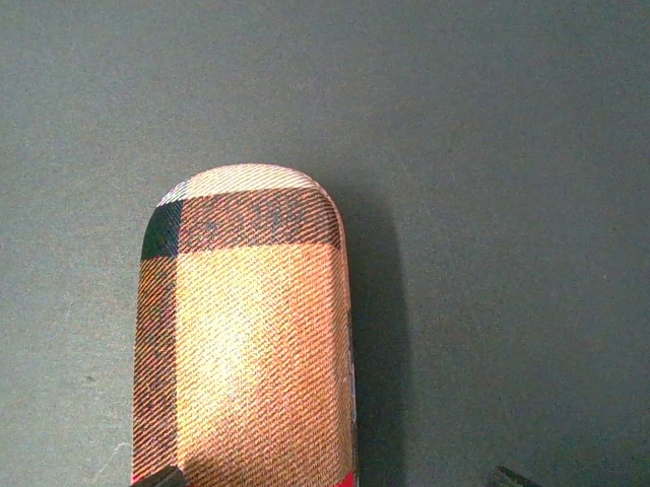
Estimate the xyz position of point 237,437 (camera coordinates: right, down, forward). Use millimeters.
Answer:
(-21, 46, 103)

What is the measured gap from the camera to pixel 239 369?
0.106 m

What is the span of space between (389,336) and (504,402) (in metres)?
0.041

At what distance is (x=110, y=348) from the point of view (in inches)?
5.95

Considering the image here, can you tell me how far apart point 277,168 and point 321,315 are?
0.042 metres

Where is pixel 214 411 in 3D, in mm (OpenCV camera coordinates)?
(-26, 40, 105)

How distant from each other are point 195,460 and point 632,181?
157 millimetres

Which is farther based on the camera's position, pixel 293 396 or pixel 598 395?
pixel 598 395

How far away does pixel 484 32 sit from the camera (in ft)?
0.514

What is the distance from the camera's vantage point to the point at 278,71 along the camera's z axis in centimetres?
16.1

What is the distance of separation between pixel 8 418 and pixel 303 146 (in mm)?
139

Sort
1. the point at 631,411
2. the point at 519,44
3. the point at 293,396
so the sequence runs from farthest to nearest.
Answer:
the point at 519,44 > the point at 631,411 > the point at 293,396

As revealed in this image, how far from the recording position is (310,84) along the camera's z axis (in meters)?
0.159

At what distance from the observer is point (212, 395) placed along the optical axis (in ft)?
0.346

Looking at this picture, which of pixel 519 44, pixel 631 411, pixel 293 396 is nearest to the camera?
pixel 293 396

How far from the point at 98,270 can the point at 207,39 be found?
0.094 metres

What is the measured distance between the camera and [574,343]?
139mm

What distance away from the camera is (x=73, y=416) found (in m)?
0.149

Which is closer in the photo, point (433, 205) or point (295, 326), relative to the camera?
point (295, 326)

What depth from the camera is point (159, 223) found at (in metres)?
0.118

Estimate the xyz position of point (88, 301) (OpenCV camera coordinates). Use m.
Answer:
(-0.083, 0.021, 0.154)

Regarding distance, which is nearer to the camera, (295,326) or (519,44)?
(295,326)
